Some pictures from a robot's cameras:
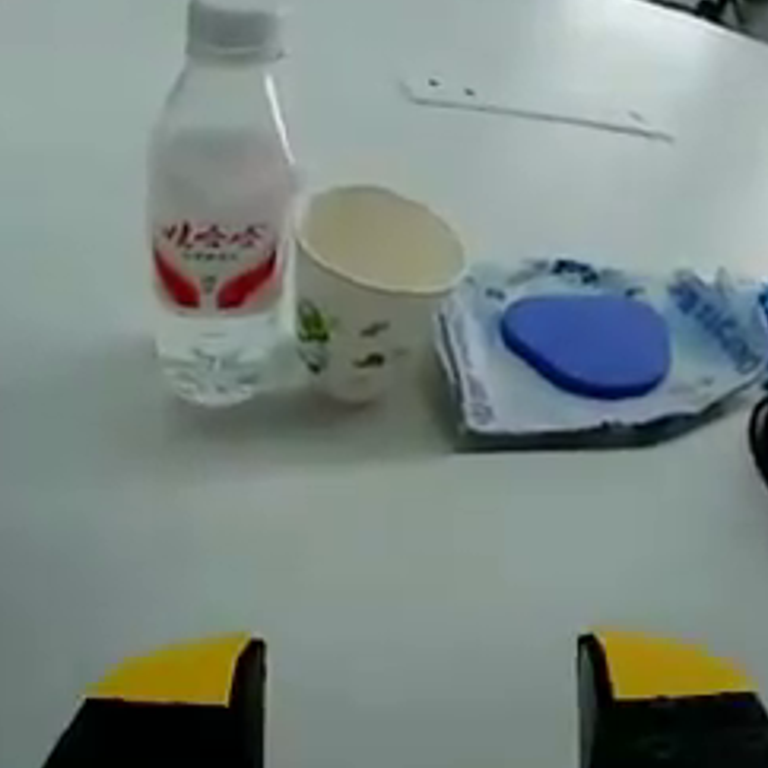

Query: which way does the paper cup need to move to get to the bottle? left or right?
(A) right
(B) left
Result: (B) left
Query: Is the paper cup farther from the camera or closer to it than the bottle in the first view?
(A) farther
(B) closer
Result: (A) farther
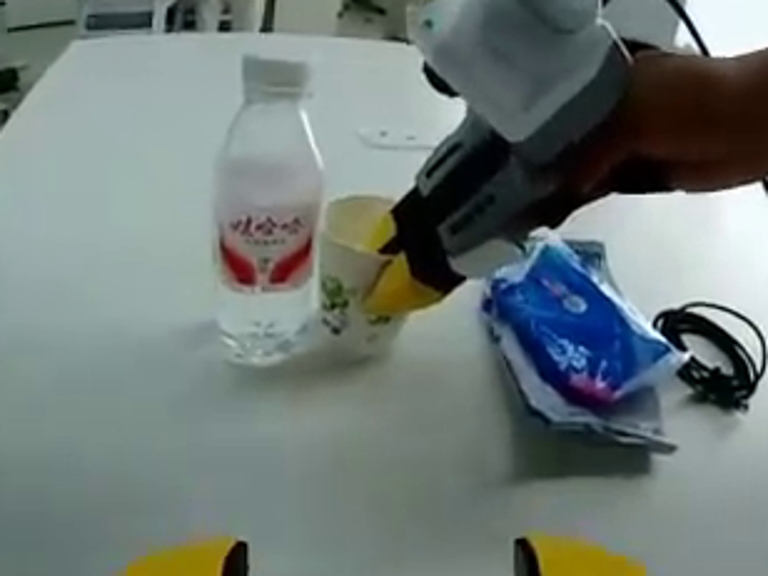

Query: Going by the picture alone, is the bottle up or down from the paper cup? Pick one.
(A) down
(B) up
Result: (B) up
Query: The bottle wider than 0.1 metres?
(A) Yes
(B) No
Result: (B) No
